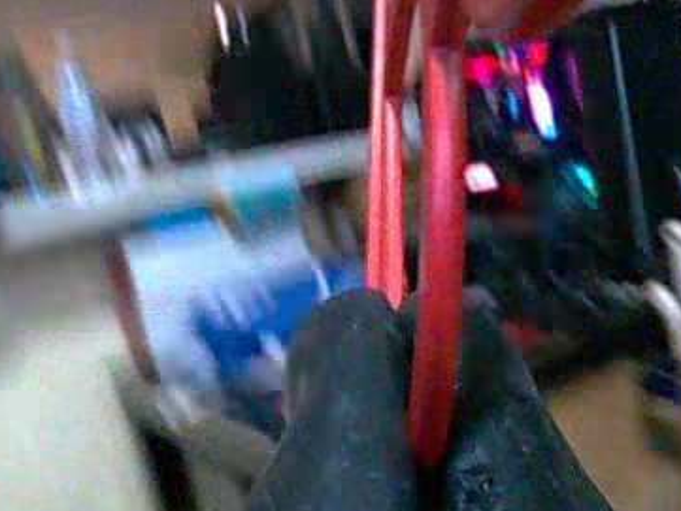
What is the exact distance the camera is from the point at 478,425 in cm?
6.6

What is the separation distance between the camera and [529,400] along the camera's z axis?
7.3 centimetres

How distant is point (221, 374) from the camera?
1.106 m

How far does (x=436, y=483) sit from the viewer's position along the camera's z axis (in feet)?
0.209

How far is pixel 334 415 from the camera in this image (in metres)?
0.067

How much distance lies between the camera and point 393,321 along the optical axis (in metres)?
0.087

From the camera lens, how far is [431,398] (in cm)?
6.7

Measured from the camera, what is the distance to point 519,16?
0.209 ft

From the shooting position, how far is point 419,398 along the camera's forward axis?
67 mm

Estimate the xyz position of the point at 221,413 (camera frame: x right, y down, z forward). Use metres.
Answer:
(-0.155, 0.205, 0.977)
